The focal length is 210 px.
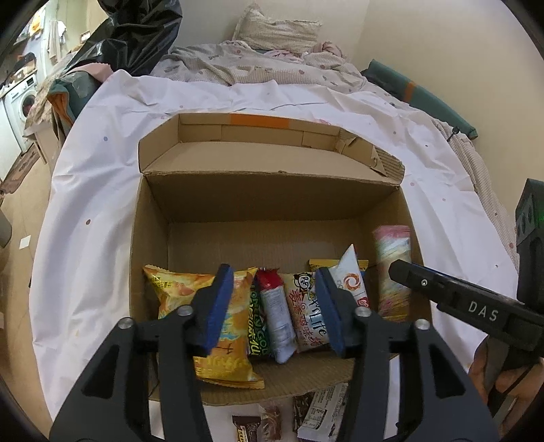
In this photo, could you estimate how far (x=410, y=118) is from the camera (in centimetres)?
59.6

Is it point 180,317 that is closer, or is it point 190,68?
point 180,317

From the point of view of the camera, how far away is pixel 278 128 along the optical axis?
330mm

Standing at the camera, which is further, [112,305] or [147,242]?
[112,305]

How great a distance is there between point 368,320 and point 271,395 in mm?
104

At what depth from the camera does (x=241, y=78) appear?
64.9cm

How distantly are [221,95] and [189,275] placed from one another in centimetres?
62.7

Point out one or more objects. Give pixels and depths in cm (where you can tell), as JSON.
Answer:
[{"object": "open cardboard box", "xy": [149, 258], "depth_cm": 15.8}, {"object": "pink-topped pack", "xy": [392, 244], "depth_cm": 18.3}, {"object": "white-and-red pack", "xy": [302, 306], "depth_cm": 20.5}, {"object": "pillow", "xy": [275, 30]}, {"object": "black bag", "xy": [135, 34]}, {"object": "red-topped pack", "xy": [272, 306], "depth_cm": 20.0}]

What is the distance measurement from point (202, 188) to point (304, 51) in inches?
57.63

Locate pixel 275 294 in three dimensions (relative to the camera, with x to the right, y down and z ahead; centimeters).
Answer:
(0.3, 7.9, 20.6)

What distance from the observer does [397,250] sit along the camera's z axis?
0.588 feet

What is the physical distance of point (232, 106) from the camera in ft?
1.77

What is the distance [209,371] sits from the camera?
0.376 feet

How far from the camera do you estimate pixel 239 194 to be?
8.02 inches

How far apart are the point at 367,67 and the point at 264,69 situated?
43.33 inches

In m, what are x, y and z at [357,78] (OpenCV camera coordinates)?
(0.438, -0.728, 0.848)

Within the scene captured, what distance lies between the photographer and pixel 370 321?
7.0cm

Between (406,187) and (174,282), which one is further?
(406,187)
